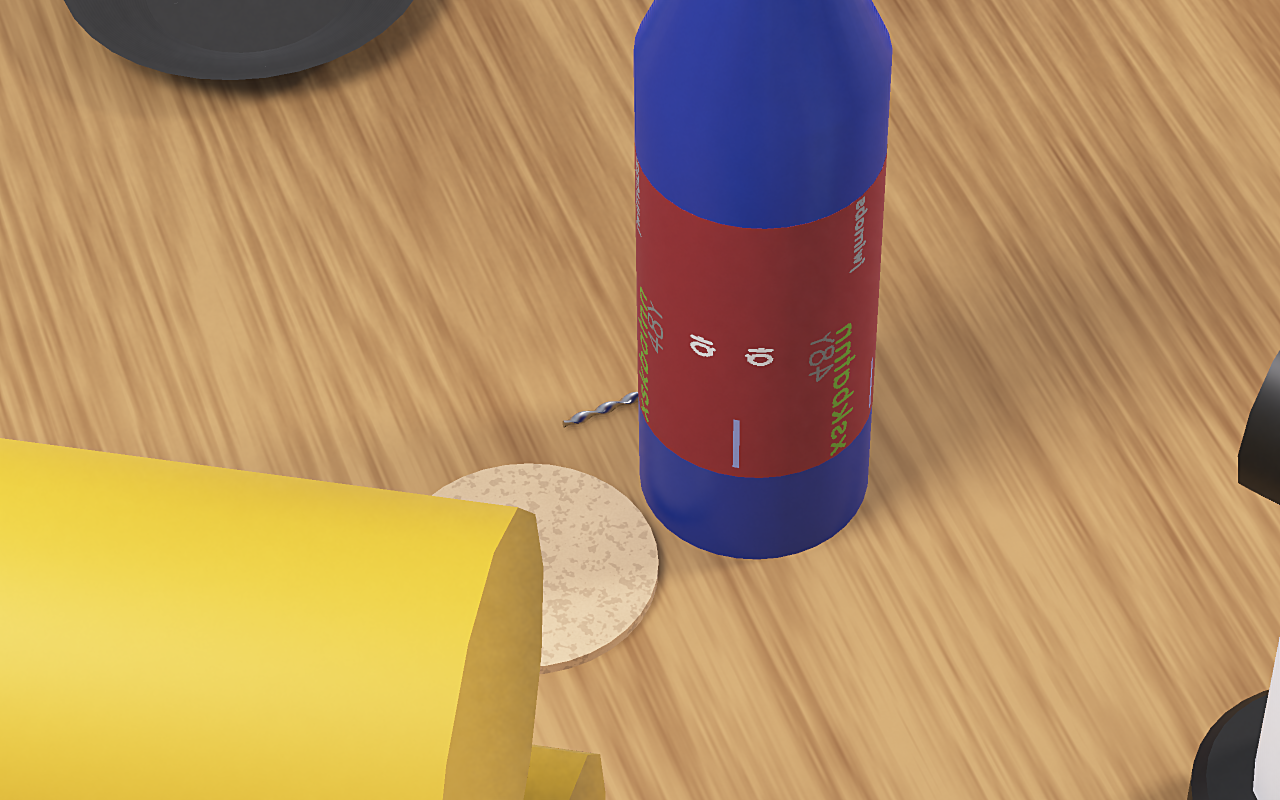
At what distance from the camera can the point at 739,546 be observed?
1135 millimetres

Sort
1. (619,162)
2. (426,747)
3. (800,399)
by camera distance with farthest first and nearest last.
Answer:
1. (619,162)
2. (800,399)
3. (426,747)

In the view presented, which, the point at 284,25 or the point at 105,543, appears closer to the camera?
the point at 105,543

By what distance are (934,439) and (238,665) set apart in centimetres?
52.2

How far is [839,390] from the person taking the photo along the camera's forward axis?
1094 mm

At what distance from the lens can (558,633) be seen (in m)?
1.114

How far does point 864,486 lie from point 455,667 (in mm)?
484

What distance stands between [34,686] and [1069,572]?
0.516m

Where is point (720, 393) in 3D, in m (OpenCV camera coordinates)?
(0.025, -0.002, 1.084)

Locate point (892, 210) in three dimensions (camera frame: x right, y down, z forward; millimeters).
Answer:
(90, -67, 1249)

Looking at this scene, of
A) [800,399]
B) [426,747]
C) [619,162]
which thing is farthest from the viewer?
[619,162]

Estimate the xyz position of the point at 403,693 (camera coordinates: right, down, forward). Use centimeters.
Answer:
(-4.6, 5.7, 68.0)

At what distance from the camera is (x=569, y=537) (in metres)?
1.141

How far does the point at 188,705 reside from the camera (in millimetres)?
683

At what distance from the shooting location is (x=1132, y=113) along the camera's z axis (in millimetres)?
1283

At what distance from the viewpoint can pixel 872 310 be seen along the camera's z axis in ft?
3.570

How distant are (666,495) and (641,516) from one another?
15mm

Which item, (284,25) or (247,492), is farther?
(284,25)

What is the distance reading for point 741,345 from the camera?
1.066 metres

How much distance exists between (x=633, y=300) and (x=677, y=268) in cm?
16.6

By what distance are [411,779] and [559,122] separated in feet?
2.070

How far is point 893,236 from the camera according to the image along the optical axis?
4.069 feet
